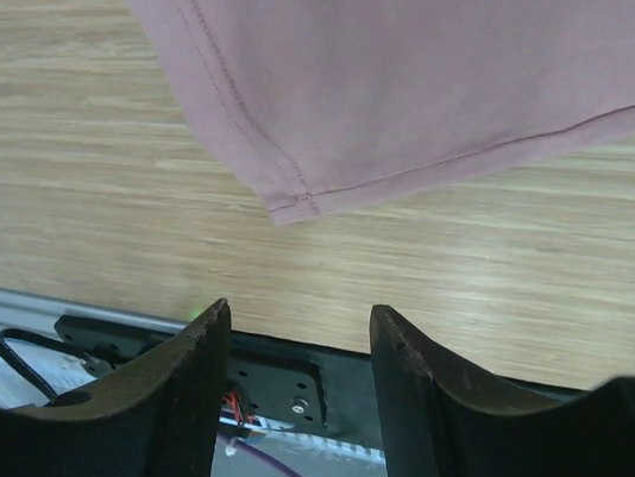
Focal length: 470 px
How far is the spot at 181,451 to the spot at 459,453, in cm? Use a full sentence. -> A straight line from the spot at 181,451 to the spot at 459,453 would be 5.6 centimeters long.
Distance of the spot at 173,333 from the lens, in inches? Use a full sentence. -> Relative to the camera, the spot at 173,333 sits at a depth of 12.1 inches.
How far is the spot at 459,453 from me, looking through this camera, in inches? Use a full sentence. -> The range from the camera to the spot at 459,453 is 2.7 inches.
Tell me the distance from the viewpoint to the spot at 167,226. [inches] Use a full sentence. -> The z-distance from the camera to the spot at 167,226 is 9.5 inches.
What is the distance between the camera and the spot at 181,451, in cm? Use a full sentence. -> The spot at 181,451 is at a depth of 9.2 centimeters.
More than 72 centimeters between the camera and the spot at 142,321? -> No.
